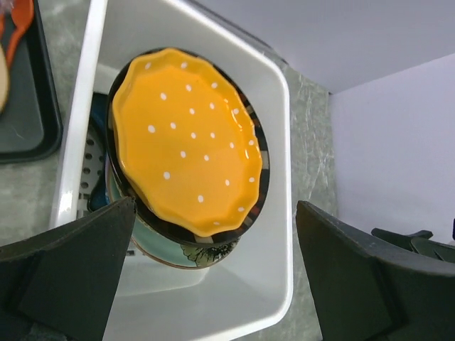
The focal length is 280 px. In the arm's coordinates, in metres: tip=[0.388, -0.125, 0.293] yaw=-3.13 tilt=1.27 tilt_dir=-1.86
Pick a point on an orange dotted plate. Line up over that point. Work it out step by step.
Orange dotted plate: pixel (188, 153)
Going straight down, the gripper lands at: (130, 218)
Error right in the image ≈ 0.058 m
Error up in the image ≈ 0.071 m
Image right, in the arm's axes = (cos(yaw), sin(yaw)) = (cos(-3.13), sin(-3.13)) = (-1.000, -0.012)
Image up, in the arm's axes = (-sin(yaw), cos(yaw)) = (0.012, -1.000)
Move = error right × image right + error up × image up = 0.058 × (-1.000, -0.012) + 0.071 × (0.012, -1.000) = (-0.057, -0.072) m
Target = tip + move = (0.388, -0.125) + (-0.057, -0.072) = (0.331, -0.197) m
Length of the move = √((-0.057)² + (-0.072)²) = 0.092 m
Lined up before the move (within 0.02 m)? 0.092 ≥ 0.02, so no
